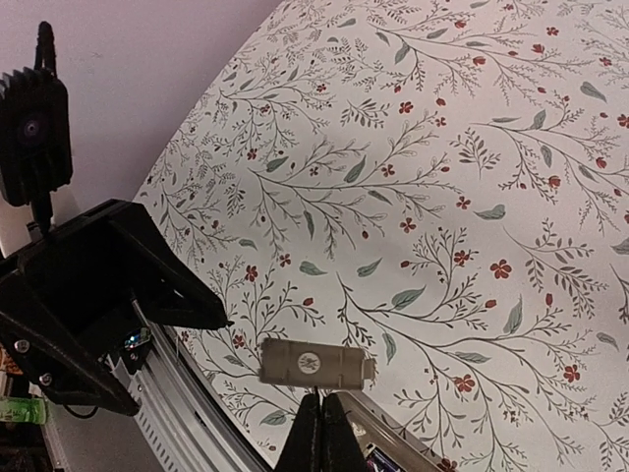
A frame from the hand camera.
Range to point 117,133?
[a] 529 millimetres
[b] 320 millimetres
[a]

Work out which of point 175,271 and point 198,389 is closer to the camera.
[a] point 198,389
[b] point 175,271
[b]

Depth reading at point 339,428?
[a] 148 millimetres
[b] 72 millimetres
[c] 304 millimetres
[b]

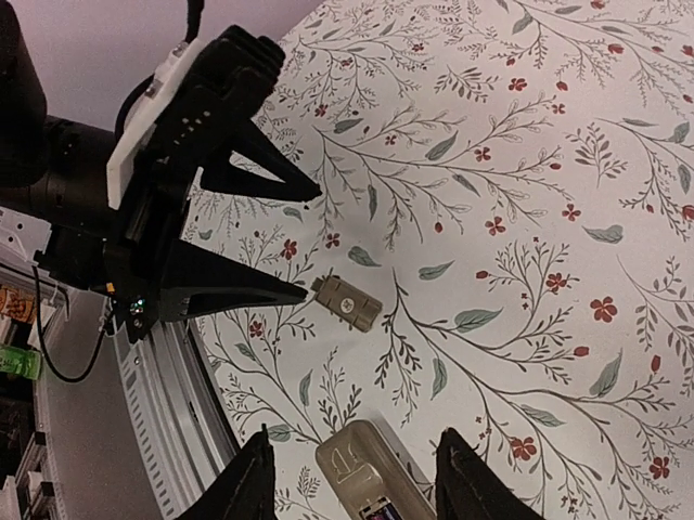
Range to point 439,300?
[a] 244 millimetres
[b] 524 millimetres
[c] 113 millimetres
[a]

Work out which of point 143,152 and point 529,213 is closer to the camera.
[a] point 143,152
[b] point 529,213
[a]

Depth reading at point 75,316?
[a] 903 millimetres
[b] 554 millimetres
[b]

